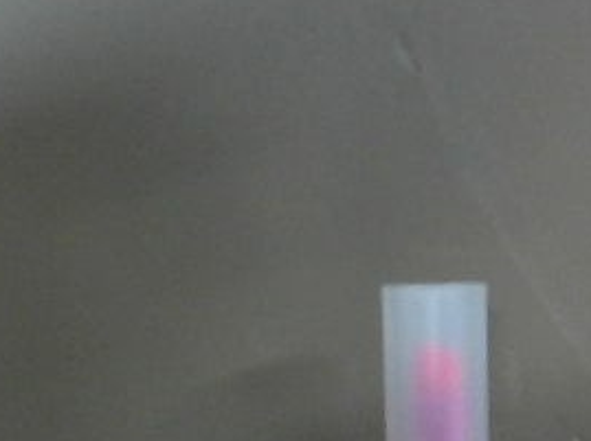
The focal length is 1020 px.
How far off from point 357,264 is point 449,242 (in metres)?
0.02

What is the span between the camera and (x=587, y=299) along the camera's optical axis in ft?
0.59

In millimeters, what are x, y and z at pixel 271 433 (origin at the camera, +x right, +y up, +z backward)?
(-4, -38, -179)

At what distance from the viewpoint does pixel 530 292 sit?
180 millimetres

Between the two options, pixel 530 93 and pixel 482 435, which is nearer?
pixel 482 435

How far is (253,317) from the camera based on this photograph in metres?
0.18

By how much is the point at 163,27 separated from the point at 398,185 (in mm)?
47

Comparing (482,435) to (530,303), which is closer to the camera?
(482,435)

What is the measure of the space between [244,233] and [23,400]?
0.05m

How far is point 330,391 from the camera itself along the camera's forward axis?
0.18m

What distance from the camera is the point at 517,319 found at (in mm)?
180

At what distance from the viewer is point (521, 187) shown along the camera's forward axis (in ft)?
0.59

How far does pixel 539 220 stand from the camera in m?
0.18

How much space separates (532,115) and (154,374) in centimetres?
8.0

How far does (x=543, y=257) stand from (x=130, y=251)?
7.2 cm

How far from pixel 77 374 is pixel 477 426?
0.07 metres

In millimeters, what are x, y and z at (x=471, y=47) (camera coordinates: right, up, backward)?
(30, 30, -178)

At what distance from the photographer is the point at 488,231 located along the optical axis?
0.588 feet

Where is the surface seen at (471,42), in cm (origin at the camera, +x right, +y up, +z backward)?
(3.0, 3.0, -17.8)

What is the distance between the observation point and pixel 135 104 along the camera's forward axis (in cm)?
17.7
